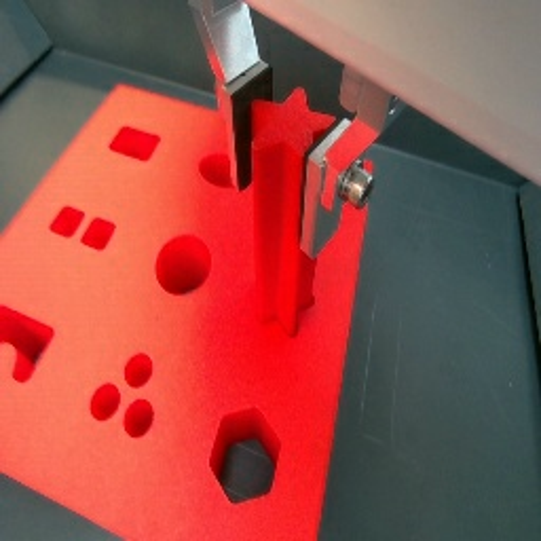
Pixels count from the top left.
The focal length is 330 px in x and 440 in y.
1. Between the surface at [292, 252] and the surface at [165, 332], how far is it?
(a) 87 mm
(b) 47 mm
a
2. How far from the camera would you say the surface at [408, 301] is?
(a) 718 mm
(b) 260 mm
(c) 157 mm
(d) 432 mm
b
3. Say the depth of the surface at [110, 425].
(a) 166 mm
(b) 346 mm
a
4. I'd like to know the distance between the surface at [320, 364] and the surface at [408, 301].
(a) 73 mm
(b) 115 mm
(c) 182 mm
(d) 287 mm
b
5. Is it the surface at [138, 337] or the surface at [535, 144] that's farther from the camera?
(a) the surface at [535, 144]
(b) the surface at [138, 337]
b
6. In the actual world, the surface at [110, 425] is how far from the surface at [535, 144]?
(a) 386 mm
(b) 183 mm
b
7. Would the surface at [165, 332] be more than 400 mm from the camera in this shot?
(a) Yes
(b) No
b
